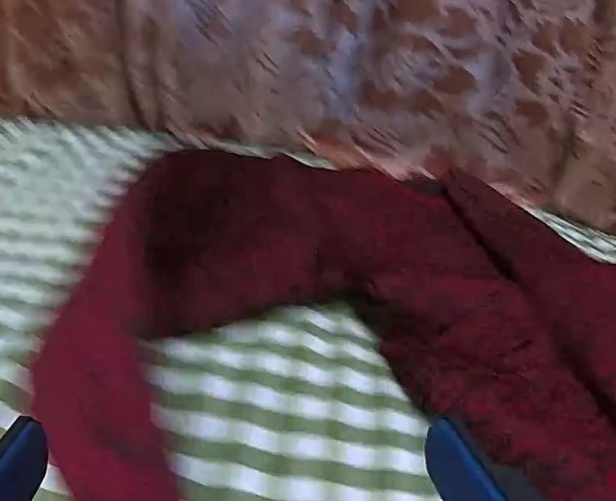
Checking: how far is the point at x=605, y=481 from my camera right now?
~225 millimetres.
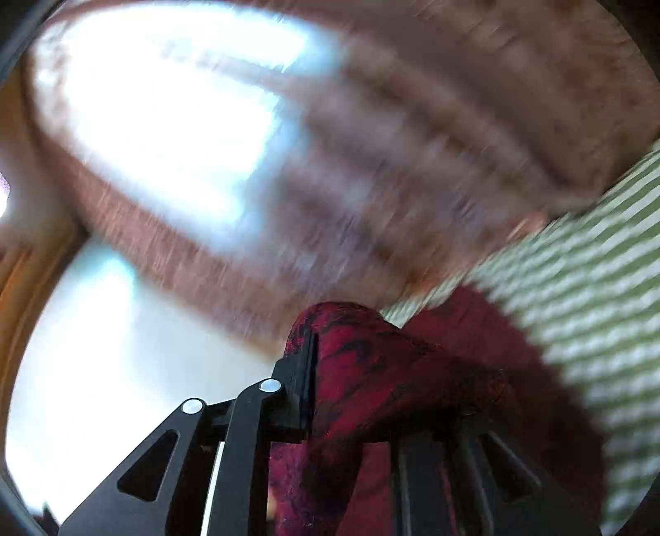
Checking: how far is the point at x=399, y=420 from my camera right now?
~60 millimetres.
